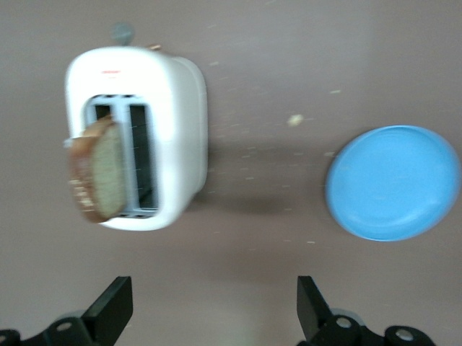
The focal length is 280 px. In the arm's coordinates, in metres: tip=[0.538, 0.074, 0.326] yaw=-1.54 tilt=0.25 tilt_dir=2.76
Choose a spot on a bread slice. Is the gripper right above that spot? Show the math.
Bread slice: at (97, 182)
Where the gripper would land: (246, 152)
Gap right in the image ≈ -0.139 m
Gap up in the image ≈ 0.019 m (as if seen from straight overhead; perspective puts the point's pixel below the landing spot)
Image right, in the arm's axes = (cos(yaw), sin(yaw)) = (cos(-1.54), sin(-1.54)) = (0.031, -1.000)
Image up, in the arm's axes = (-sin(yaw), cos(yaw)) = (1.000, 0.031)
Move = gap right × image right + gap up × image up = -0.139 × (0.031, -1.000) + 0.019 × (1.000, 0.031) = (0.015, 0.140) m
Goal = tip + move = (0.538, 0.074) + (0.015, 0.140) = (0.553, 0.214) m
Distance to move = √(0.015² + 0.140²) = 0.141 m
Lined up (within 0.02 m)? 0.141 ≥ 0.02, so no
